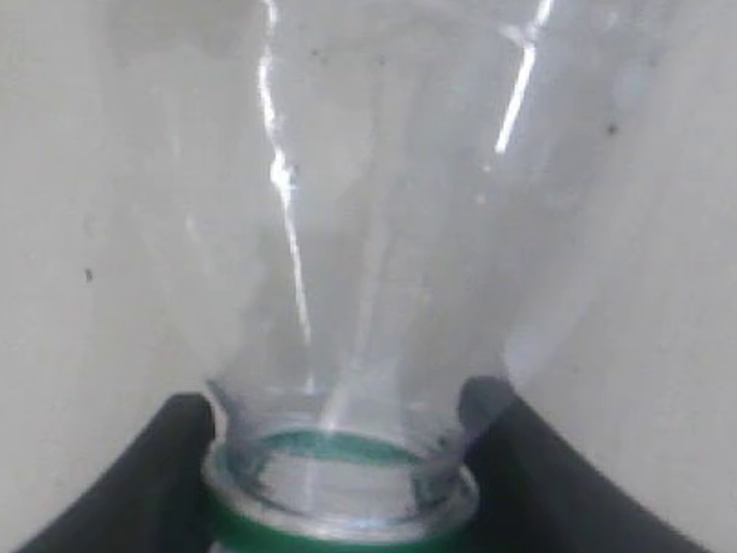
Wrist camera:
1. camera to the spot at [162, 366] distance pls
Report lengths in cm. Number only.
15.2
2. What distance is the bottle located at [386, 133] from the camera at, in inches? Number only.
5.3
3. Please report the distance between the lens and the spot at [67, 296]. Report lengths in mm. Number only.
154
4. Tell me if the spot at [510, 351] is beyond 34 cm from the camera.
No.
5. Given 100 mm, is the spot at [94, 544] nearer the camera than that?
Yes.
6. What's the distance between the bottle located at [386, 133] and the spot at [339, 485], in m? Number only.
0.055
